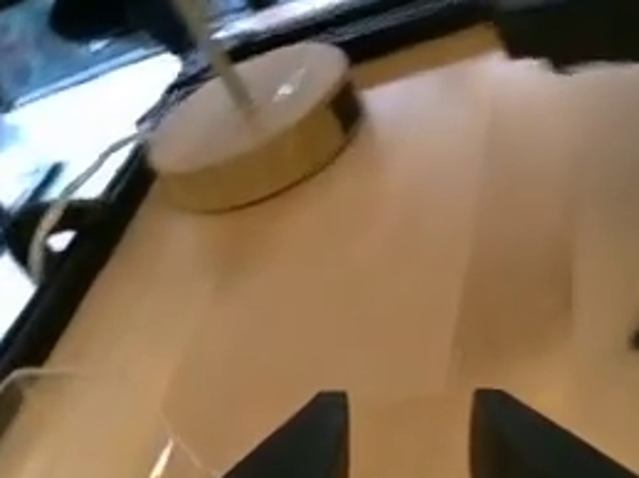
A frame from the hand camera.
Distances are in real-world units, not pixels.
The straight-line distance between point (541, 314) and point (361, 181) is 16cm.
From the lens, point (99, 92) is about 361cm away.
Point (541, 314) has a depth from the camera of 30cm.
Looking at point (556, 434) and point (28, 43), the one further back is point (28, 43).
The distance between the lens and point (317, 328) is 36cm.
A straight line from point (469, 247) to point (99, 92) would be 347cm long.
